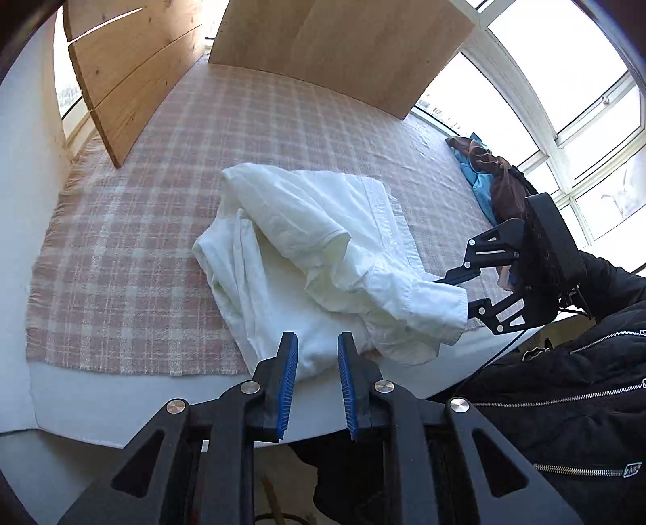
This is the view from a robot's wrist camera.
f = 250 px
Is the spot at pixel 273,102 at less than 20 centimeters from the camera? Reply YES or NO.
NO
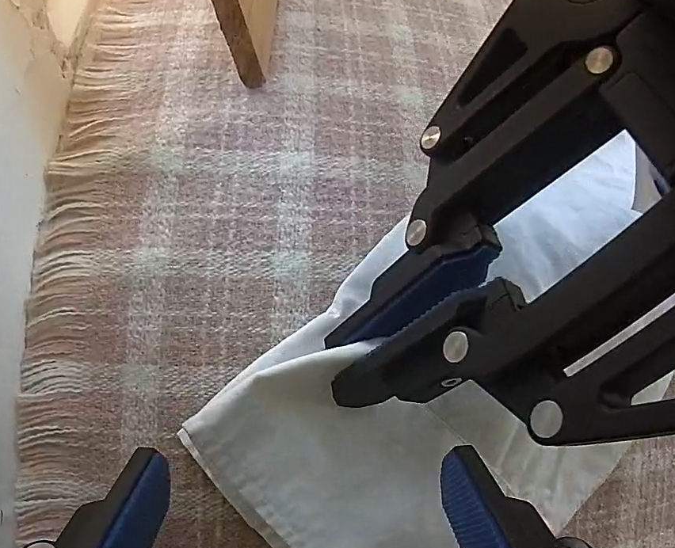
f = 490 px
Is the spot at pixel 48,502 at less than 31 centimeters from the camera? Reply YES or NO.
YES
